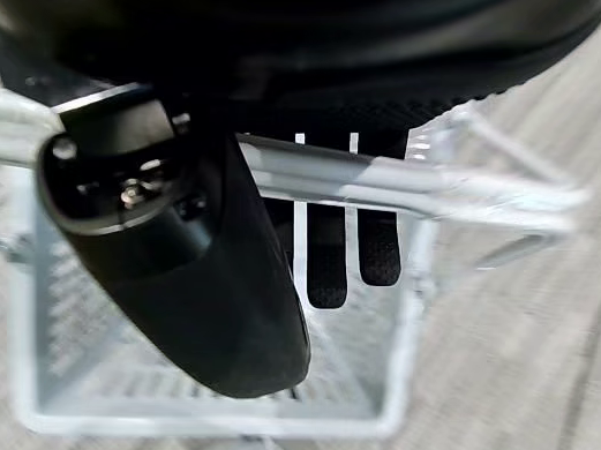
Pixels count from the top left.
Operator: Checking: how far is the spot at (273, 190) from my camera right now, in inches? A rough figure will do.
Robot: ~4 in
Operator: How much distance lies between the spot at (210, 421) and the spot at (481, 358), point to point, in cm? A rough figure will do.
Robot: ~54 cm
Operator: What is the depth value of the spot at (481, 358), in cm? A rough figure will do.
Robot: ~59 cm
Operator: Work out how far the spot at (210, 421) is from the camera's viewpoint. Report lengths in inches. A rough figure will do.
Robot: ~9 in
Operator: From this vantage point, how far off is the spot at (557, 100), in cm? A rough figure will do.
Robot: ~79 cm
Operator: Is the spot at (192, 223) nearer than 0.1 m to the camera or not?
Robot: yes
